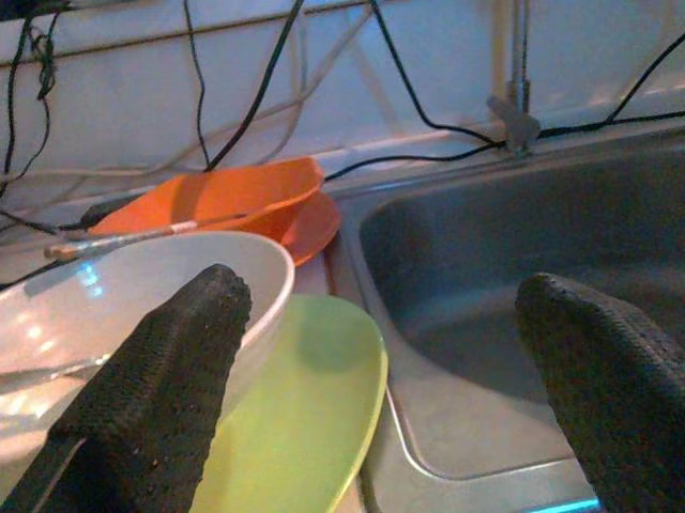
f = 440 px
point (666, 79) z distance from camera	565 mm
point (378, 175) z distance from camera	546 mm
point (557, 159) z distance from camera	505 mm
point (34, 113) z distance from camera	490 mm
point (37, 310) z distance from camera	217 mm
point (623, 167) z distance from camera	499 mm
